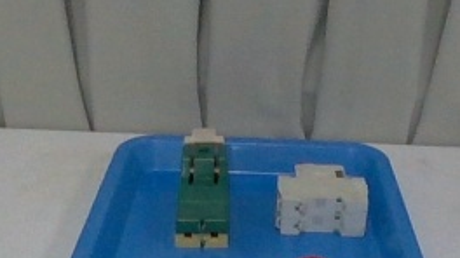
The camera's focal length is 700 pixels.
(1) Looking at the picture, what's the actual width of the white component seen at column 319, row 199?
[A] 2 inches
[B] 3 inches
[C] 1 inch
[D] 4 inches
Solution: B
